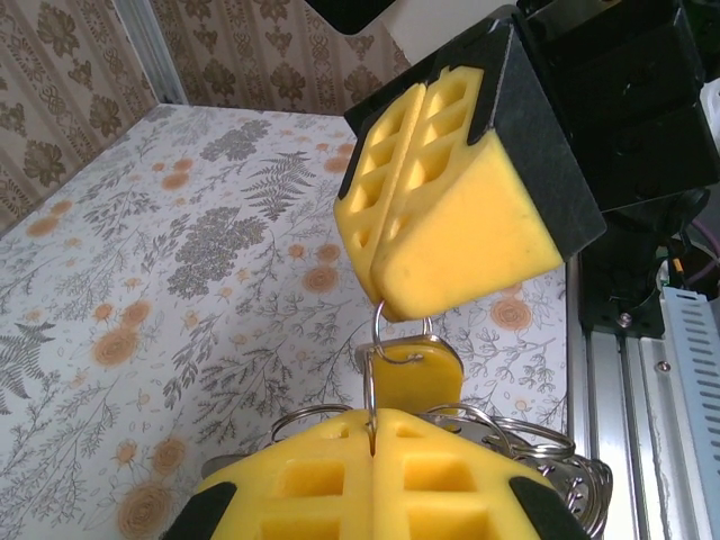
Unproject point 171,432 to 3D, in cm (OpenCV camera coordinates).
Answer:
(-16.7, 14.1, 37.8)

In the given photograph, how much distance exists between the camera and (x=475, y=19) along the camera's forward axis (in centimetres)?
14.4

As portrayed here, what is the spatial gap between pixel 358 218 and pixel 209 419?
0.340 meters

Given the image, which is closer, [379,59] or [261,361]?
[261,361]

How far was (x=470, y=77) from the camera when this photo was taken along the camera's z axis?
104 mm

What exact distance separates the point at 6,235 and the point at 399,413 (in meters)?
0.698

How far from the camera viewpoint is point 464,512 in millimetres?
58

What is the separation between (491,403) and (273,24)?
0.669m

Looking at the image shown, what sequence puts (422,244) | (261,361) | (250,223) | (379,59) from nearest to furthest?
(422,244) < (261,361) < (250,223) < (379,59)

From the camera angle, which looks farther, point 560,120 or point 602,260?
point 602,260

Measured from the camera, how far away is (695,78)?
108 mm

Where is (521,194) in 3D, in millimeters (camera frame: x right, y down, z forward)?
(33, -16, 90)

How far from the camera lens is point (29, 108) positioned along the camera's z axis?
62.8 cm

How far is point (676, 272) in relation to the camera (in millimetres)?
456

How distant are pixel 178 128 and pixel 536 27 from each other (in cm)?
73.9

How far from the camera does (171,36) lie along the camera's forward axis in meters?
0.784

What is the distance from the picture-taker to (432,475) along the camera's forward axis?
0.238ft
